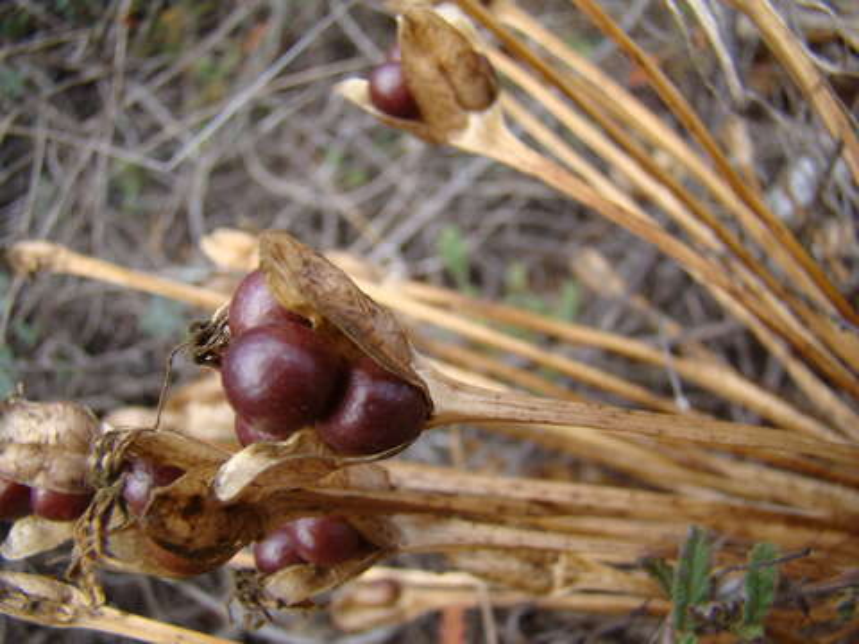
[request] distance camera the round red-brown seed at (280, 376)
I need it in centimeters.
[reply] roughly 7.0 centimeters
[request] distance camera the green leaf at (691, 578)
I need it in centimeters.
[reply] roughly 8.7 centimeters
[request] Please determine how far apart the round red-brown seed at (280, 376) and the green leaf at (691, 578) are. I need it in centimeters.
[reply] roughly 4.0 centimeters
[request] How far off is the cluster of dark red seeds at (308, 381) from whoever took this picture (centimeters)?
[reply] roughly 7.1 centimeters
